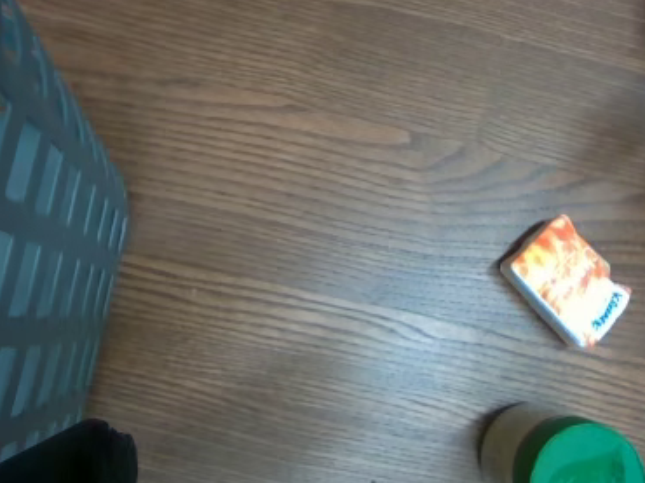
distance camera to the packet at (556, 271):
36.4 cm
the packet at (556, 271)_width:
5.4 cm
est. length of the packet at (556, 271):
7.8 cm
